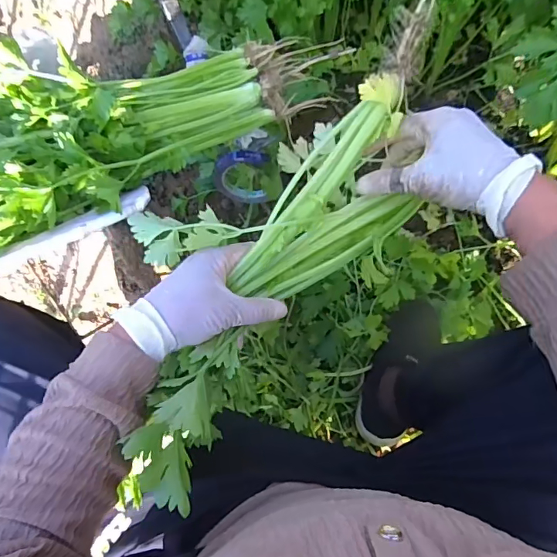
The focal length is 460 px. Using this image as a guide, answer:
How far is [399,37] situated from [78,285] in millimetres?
749

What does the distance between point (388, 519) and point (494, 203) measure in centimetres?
23.3

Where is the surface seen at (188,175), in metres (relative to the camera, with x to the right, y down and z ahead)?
(-0.160, -0.170, 0.819)

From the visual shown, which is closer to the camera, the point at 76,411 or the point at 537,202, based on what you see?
the point at 76,411

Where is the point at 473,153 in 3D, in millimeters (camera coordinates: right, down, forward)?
(142, -89, 370)

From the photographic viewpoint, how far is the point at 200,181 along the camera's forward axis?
763 millimetres

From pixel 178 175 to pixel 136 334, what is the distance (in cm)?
54.5

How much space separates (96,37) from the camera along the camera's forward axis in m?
1.081

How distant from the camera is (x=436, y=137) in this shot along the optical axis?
0.381 metres

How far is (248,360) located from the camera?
731 millimetres

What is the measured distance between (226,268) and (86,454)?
0.174 meters

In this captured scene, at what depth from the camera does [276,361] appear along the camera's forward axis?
734mm

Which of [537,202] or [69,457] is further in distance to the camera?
[537,202]

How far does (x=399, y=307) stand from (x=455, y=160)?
1.336 ft

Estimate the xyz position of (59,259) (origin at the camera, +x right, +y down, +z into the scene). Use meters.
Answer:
(-0.469, -0.035, 0.967)

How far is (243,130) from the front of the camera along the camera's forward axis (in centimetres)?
58.0

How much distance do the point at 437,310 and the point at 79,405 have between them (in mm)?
626

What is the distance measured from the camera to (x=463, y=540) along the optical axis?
245 millimetres

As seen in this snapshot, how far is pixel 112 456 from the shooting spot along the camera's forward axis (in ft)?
1.035

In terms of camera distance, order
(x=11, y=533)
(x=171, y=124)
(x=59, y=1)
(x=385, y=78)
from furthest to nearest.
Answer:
(x=59, y=1)
(x=171, y=124)
(x=385, y=78)
(x=11, y=533)

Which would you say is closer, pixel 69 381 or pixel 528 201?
pixel 69 381

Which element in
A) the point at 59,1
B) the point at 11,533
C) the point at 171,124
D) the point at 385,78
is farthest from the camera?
the point at 59,1

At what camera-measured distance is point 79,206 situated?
0.518 m
